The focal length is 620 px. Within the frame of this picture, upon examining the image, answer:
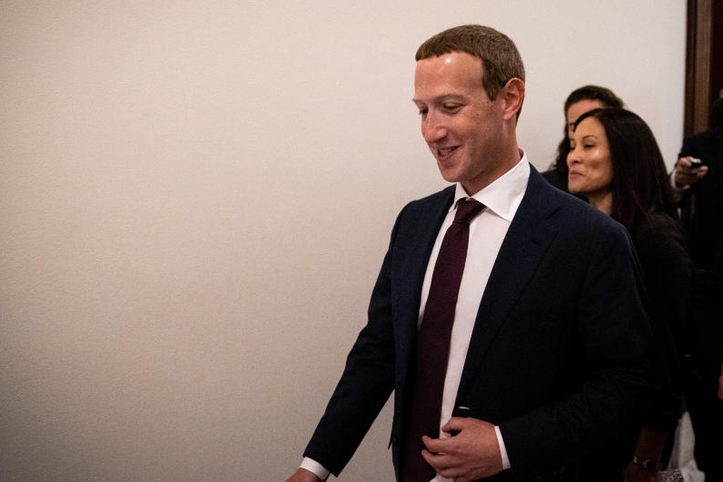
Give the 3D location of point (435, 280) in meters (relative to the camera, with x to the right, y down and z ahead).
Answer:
(0.15, 0.08, 1.22)

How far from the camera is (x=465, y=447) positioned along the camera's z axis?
1056mm

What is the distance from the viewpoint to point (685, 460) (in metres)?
2.93

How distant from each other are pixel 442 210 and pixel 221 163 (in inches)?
27.4

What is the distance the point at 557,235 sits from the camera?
1.15m

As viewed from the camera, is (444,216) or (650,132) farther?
(650,132)

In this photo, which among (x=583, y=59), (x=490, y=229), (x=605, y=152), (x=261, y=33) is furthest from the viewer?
(x=583, y=59)

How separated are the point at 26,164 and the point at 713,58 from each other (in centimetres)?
344

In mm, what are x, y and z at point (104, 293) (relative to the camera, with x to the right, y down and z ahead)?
(-660, 135, 1565)

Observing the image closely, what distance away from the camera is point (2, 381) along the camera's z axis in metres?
1.45

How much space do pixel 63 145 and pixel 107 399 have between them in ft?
2.16

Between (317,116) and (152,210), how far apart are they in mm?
566

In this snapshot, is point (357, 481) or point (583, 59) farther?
point (583, 59)

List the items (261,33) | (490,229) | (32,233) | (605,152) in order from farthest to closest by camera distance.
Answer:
(605,152), (261,33), (32,233), (490,229)

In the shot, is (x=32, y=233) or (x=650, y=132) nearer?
(x=32, y=233)

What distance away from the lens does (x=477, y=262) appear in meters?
1.21

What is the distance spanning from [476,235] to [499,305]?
0.56 feet

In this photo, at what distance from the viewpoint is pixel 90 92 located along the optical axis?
1.51 meters

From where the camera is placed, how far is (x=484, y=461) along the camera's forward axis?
106 cm

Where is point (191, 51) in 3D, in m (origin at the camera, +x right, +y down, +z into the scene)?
(-0.46, -0.51, 1.63)

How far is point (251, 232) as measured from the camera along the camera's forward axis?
1768 millimetres

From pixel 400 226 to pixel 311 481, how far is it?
0.57 meters

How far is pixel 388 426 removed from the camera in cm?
207
